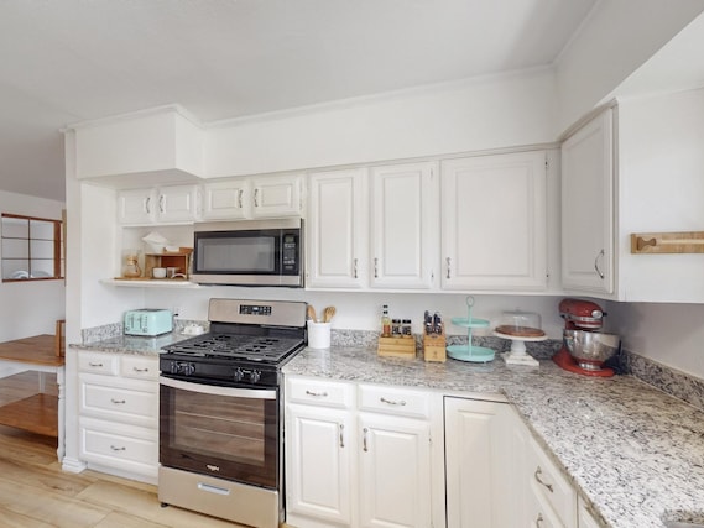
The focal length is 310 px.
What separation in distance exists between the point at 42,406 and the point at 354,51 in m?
3.81

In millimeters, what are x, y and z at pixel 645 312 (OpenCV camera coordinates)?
(1411, 233, 1484)

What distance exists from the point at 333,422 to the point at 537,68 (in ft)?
7.01

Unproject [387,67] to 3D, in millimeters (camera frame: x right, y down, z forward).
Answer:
(188, -1018, 1615)

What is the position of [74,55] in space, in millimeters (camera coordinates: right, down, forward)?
(-1327, -1002, 1511)

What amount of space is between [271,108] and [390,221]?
1.06 m

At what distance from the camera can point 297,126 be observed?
80.1 inches

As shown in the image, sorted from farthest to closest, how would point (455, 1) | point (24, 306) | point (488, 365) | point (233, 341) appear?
point (24, 306), point (233, 341), point (488, 365), point (455, 1)

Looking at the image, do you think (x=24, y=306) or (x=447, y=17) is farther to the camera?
(x=24, y=306)

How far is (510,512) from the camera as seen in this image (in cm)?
133

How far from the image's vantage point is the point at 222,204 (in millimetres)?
2217

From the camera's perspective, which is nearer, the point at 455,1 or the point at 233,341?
the point at 455,1

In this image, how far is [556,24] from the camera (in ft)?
4.35

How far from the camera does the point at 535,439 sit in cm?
109

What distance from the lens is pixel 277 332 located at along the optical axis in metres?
2.26

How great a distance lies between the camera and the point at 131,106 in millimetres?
1997

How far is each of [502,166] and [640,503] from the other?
150 cm

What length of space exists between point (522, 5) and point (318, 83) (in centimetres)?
101

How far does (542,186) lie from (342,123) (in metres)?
1.21

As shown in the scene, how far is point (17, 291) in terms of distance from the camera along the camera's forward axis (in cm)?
427

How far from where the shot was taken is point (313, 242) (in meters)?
2.04

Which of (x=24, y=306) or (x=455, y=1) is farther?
(x=24, y=306)

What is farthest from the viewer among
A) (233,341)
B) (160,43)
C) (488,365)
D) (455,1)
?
(233,341)
